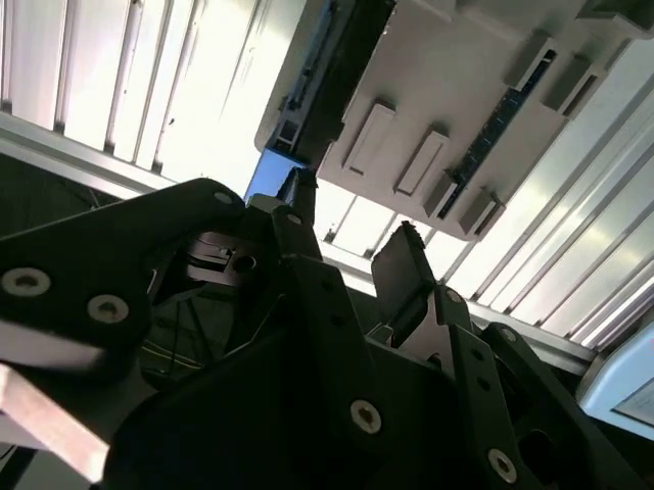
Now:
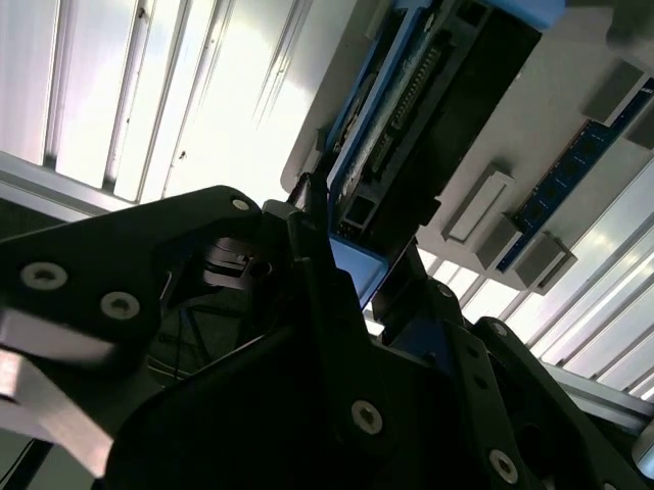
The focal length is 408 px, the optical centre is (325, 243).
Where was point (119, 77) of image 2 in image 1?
[117, 54]
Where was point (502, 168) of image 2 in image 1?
[439, 130]
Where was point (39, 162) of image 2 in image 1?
[50, 128]
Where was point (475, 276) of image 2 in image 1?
[428, 229]
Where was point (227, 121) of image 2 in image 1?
[208, 92]
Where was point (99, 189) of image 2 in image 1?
[101, 151]
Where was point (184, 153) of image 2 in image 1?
[173, 120]
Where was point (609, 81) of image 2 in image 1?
[522, 54]
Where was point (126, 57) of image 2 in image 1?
[123, 37]
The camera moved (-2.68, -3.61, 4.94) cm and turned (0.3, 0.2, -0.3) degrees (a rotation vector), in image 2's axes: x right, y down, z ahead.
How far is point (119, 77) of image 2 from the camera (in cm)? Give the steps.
In image 1: (117, 54)
Lens distortion: small
Corrected for the turn = (117, 54) rotated by (-0.3, -0.2, 0.3) degrees = (117, 55)
Disparity in y = 55 - 77 = -22 px
Pixels from centre = 55 - 243 = -188 px
Depth = (focal length * move down - pixels from centre * move ahead) / disparity = (408 * (-3.61) - (-188) * 4.94) / (-22) = (-1472.88 - (-928.72)) / (-22) = -544.16 / (-22) = 24.7 cm
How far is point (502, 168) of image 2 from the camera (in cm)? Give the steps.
In image 1: (439, 130)
Lens distortion: small
Corrected for the turn = (439, 130) rotated by (-0.3, -0.2, 0.3) degrees = (438, 133)
Disparity in x = 438 - 502 = -64 px
Pixels from centre = 438 - 325 = 113 px
Depth = (focal length * move right - pixels from centre * move ahead) / disparity = (408 * (-2.68) - 113 * 4.94) / (-64) = (-1093.44 - 558.22) / (-64) = -1651.66 / (-64) = 25.8 cm
